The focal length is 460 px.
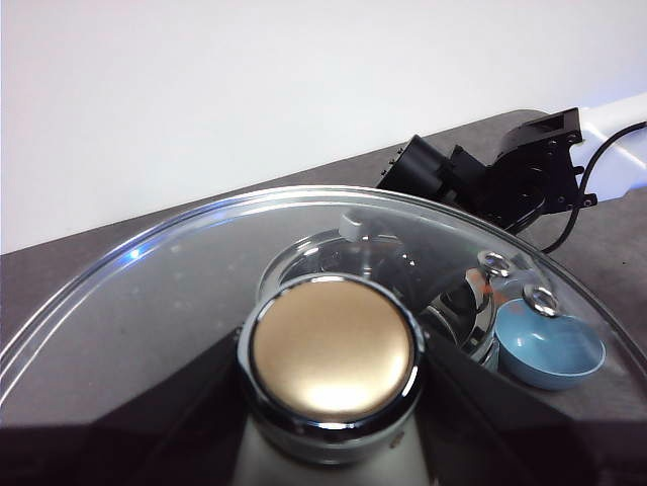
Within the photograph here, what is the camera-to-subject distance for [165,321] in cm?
18.2

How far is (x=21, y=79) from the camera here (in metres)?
0.649

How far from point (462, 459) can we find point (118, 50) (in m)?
0.761

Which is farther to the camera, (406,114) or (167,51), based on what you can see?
(406,114)

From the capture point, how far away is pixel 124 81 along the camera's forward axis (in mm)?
713

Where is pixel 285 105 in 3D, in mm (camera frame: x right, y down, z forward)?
(-86, -260, 868)

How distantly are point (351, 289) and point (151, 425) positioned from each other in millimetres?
53

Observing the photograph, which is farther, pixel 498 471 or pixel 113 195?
pixel 113 195

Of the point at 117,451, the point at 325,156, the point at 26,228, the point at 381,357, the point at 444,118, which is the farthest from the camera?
the point at 444,118

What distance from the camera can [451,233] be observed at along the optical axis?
0.221 meters

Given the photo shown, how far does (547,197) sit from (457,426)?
346 mm

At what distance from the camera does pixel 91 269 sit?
0.617 feet

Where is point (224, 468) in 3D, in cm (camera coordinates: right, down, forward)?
(-2.4, 5.0, 10.3)

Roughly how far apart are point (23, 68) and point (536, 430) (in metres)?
0.784

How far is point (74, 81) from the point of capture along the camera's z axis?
0.681 metres

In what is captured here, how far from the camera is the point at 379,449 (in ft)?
0.313

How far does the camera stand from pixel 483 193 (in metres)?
0.406
